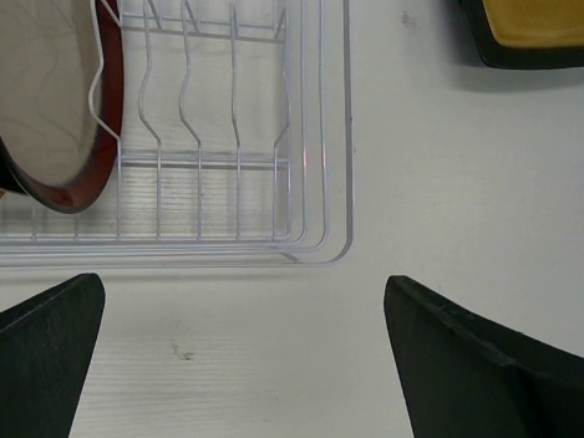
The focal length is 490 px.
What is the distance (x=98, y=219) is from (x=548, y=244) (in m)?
0.42

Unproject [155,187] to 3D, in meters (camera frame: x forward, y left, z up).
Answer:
(0.384, 0.110, 0.025)

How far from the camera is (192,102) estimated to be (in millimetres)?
396

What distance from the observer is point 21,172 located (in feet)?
0.74

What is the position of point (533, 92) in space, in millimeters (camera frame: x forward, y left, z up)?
(491, -236, 124)

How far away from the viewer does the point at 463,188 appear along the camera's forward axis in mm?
463

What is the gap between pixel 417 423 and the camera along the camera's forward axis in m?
0.12

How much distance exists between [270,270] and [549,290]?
27.9 cm

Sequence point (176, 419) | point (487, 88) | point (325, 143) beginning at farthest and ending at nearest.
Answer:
point (487, 88) → point (325, 143) → point (176, 419)

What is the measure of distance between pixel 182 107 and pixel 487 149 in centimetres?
28.6

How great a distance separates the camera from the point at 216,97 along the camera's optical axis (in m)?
0.40

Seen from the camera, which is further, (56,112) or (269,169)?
(269,169)

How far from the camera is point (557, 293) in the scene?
485 millimetres

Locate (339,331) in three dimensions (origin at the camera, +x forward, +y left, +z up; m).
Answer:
(0.421, -0.040, -0.097)

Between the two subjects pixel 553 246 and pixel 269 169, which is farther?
pixel 553 246

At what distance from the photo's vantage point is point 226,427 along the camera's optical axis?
0.39m

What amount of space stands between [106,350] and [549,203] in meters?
0.43

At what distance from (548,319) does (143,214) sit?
0.39 m

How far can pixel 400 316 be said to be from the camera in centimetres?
13.6

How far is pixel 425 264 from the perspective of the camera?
1.467ft

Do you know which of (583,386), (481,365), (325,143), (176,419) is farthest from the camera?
(325,143)

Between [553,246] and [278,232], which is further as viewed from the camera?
[553,246]

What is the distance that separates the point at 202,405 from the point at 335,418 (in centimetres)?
11.6
